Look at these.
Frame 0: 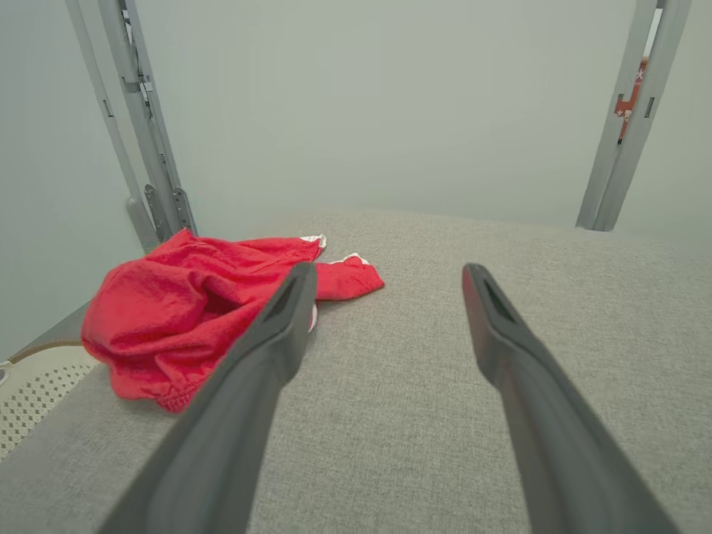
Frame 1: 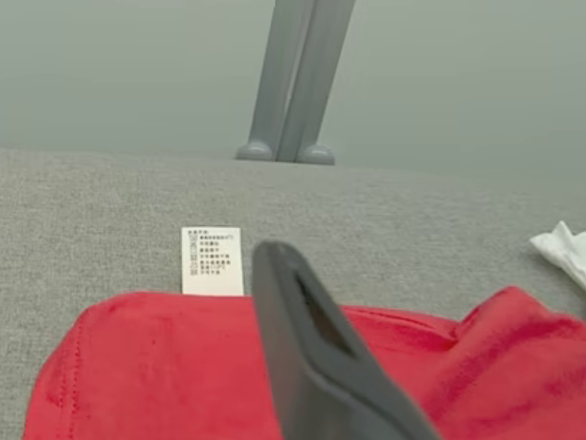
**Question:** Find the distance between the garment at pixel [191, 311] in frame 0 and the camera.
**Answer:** 10.0 inches.

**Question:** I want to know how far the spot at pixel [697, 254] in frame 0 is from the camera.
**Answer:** Close to 14.8 inches.

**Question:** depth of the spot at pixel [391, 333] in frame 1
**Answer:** It's about 12.2 inches away.

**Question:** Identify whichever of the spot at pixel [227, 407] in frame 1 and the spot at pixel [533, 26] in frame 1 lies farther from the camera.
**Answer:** That would be the spot at pixel [533, 26] in frame 1.

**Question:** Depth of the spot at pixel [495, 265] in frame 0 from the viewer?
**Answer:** It's roughly 14.2 inches from the lens.

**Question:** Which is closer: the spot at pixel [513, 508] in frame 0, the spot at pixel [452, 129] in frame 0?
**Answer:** The spot at pixel [513, 508] in frame 0 is nearer the lens.

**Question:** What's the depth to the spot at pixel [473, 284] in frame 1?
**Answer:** 14.7 inches or so.

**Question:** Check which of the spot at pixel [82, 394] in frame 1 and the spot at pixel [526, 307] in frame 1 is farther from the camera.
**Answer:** The spot at pixel [526, 307] in frame 1, it's more distant.

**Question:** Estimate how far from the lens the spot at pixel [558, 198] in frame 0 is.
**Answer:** Close to 27.7 inches.

